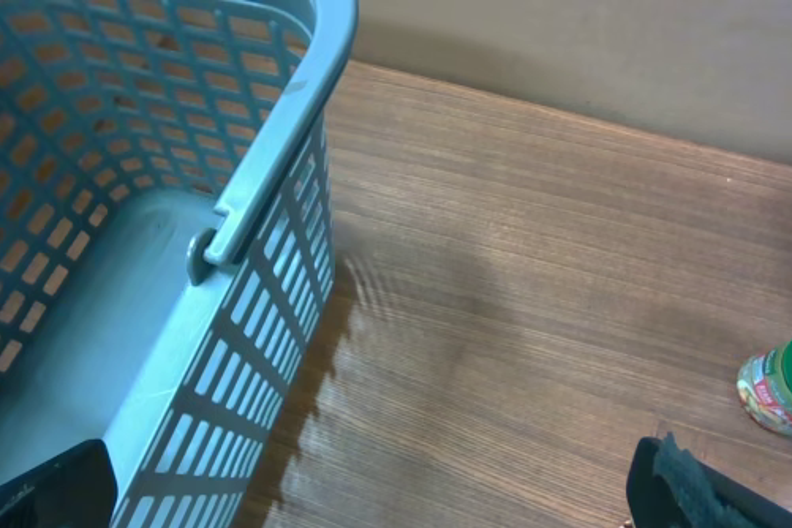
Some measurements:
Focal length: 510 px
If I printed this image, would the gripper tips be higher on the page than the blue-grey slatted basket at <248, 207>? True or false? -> False
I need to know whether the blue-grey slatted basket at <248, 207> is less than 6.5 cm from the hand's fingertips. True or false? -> False
